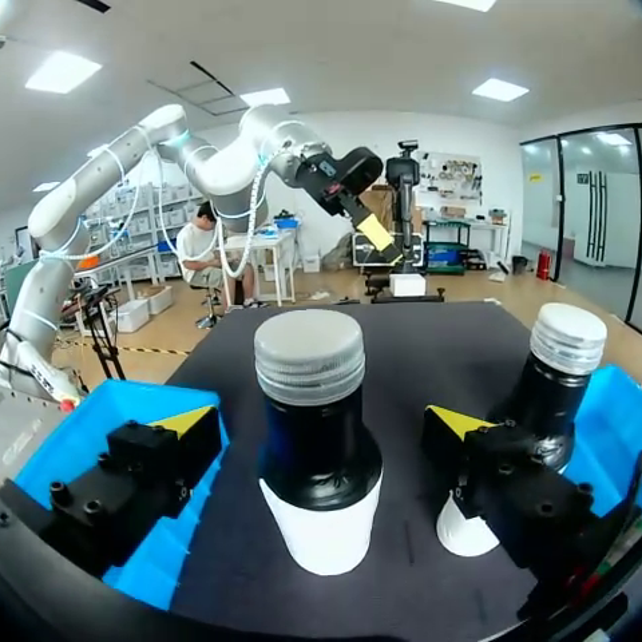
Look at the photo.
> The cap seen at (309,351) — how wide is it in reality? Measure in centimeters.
That'd be about 3.7 centimeters.
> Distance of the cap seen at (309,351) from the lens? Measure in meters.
0.088 meters from the camera.
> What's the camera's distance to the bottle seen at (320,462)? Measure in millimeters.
Looks like 99 millimeters.
